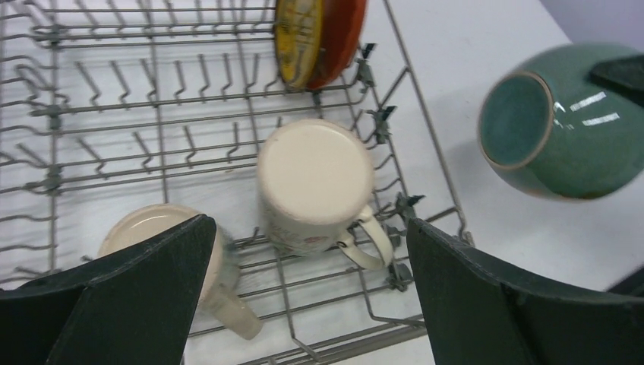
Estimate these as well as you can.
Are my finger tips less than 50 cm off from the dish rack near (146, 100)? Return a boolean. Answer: True
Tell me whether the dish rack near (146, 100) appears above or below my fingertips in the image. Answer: Above
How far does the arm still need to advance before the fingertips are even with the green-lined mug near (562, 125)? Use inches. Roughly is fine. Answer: 5 in
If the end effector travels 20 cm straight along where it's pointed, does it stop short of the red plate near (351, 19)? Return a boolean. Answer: True
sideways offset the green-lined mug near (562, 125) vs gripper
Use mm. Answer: Right 199 mm
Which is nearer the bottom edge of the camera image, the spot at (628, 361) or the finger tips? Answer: The spot at (628, 361)
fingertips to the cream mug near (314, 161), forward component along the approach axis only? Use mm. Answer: 111 mm
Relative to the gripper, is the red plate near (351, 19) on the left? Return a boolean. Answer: False
